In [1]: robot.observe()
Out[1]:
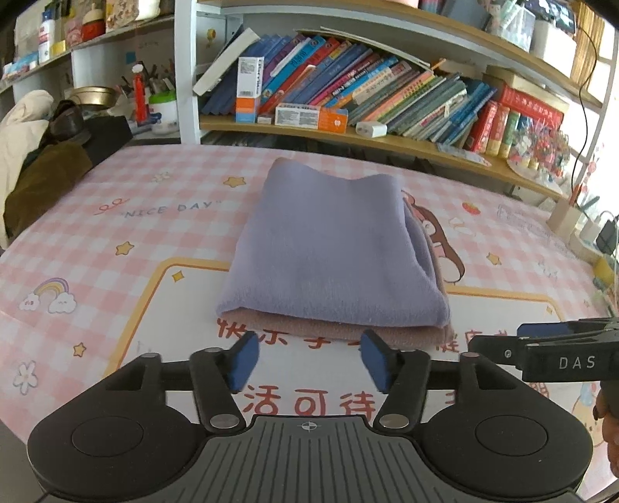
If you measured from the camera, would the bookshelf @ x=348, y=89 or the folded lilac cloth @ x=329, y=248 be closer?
the folded lilac cloth
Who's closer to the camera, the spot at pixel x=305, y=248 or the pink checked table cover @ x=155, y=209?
the spot at pixel x=305, y=248
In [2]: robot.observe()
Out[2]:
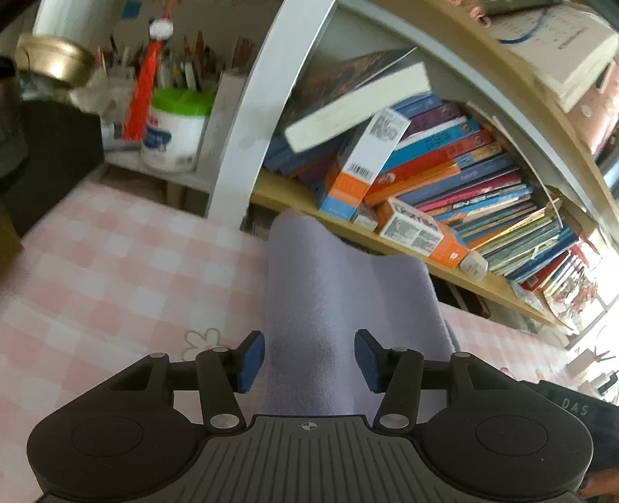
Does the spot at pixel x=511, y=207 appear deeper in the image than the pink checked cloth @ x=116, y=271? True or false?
true
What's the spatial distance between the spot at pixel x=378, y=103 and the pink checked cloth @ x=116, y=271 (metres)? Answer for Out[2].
0.28 meters
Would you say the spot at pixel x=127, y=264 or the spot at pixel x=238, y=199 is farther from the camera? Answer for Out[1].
the spot at pixel x=238, y=199
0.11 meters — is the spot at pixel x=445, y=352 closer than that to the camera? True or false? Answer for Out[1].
false
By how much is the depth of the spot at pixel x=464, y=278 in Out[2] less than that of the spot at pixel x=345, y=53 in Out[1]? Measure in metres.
0.06 meters
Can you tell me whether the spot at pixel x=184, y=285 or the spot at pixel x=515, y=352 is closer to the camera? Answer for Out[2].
the spot at pixel x=184, y=285
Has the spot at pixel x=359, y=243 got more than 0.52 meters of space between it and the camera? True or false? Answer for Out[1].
false
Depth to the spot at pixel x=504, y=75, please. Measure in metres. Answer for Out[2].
0.24 meters
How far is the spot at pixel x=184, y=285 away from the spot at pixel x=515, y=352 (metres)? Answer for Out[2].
0.51 meters
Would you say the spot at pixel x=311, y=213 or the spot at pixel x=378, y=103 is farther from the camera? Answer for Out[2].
the spot at pixel x=311, y=213
